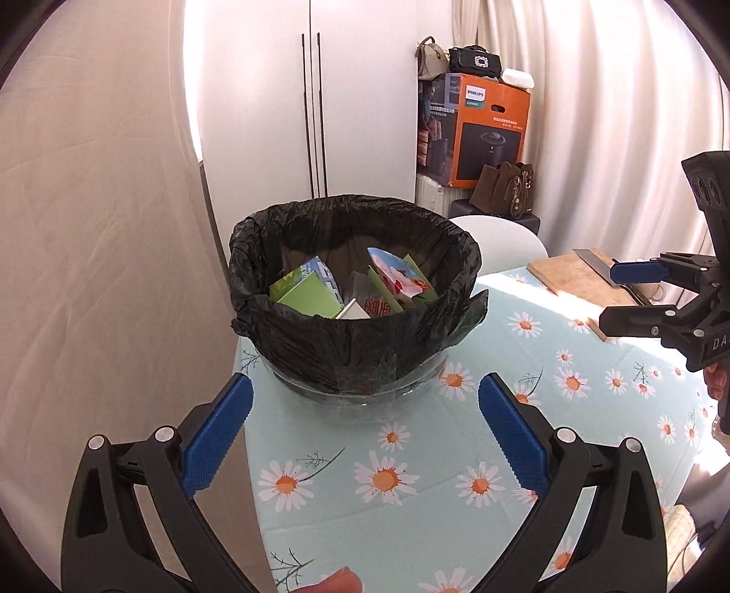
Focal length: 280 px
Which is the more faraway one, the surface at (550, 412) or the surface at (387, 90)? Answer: surface at (387, 90)
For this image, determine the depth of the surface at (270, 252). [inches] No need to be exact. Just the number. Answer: 12
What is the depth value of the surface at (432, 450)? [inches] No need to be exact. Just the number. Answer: 11
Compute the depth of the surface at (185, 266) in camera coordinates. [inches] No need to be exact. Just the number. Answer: 27
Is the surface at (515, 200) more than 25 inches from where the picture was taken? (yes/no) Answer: yes
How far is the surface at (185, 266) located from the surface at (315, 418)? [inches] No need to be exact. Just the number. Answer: 25
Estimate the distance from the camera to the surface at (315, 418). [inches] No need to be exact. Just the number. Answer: 12
